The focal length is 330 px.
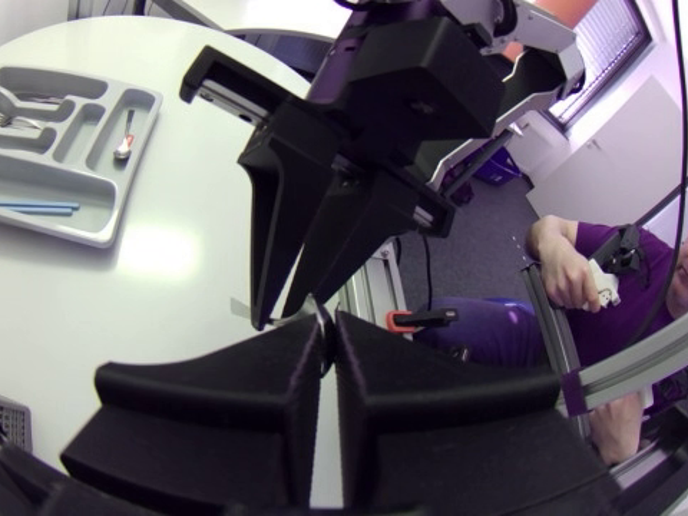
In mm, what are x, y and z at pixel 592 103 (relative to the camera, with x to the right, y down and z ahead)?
(2864, -1661, 2568)

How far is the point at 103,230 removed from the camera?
0.280 m

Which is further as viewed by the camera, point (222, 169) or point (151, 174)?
point (222, 169)

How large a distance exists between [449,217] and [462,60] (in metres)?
0.109

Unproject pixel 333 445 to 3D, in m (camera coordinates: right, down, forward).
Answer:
(-0.010, 0.215, 0.329)

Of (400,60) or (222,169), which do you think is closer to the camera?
(400,60)

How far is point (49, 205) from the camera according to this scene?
269mm

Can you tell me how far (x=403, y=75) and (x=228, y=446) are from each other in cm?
11.0

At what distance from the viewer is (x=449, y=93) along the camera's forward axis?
9.2 cm

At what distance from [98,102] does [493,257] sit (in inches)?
89.63

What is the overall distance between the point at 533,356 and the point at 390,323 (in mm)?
701

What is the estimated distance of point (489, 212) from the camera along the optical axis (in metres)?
2.409

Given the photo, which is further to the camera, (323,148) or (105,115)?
(105,115)

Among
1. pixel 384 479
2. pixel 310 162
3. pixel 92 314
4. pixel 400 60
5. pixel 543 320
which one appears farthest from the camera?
pixel 543 320

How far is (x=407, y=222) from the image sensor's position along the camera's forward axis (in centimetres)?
15.6

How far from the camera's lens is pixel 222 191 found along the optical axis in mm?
424

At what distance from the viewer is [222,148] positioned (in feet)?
1.510

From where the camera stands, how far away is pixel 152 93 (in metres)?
0.398

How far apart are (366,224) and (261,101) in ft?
0.231

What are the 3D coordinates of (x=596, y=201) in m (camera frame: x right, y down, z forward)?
(2.549, -0.505, 2.498)

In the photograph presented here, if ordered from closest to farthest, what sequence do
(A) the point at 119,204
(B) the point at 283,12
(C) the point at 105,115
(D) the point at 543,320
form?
(A) the point at 119,204 → (C) the point at 105,115 → (D) the point at 543,320 → (B) the point at 283,12

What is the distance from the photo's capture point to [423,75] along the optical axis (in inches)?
3.50

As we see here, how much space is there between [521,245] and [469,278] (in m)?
0.990
